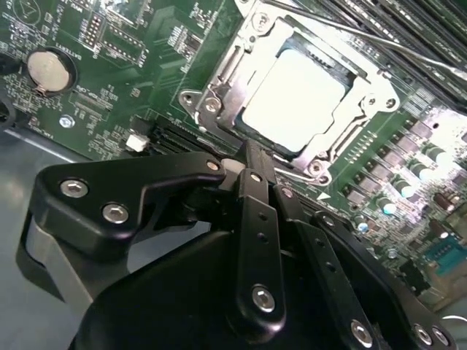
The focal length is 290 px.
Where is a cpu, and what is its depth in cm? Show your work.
Location: (292, 99)
Endpoints: (270, 140), (320, 66)
Size in the image = √((320 − 270)² + (140 − 66)²) = 89 px
Physical size ≈ 4.5 cm
Depth = focal length × physical size / size in the image = 290 × 4.5 / 89 = 14.7 cm
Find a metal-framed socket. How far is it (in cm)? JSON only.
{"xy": [211, 102], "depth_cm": 15.2}
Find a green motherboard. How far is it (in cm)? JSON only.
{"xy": [130, 73], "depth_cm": 15.1}
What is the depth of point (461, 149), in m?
0.171
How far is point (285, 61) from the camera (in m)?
0.140
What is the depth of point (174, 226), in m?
0.104
